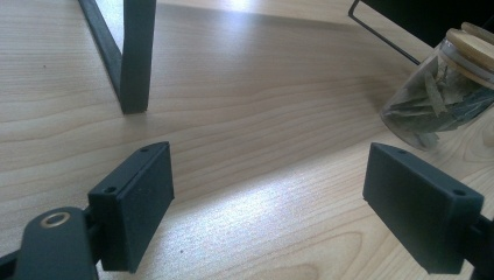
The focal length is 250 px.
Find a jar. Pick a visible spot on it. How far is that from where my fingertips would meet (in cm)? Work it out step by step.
Where the fingertips would meet: at (268, 156), depth ≈ 11.4 cm
Jar: at (445, 96), depth ≈ 20.3 cm
Forward = object depth - fingertip depth = 20.3 - 11.4 = 8.9 cm
Right of the fingertips ≈ 15.2 cm
Down from the fingertips ≈ -4.3 cm
Straight-line distance = √(forward² + right² + down²) = √(8.9² + 15.2² + (-4.3)²) = 18.1 cm
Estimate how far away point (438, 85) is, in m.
0.20
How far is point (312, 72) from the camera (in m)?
0.26
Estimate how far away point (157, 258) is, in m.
0.10
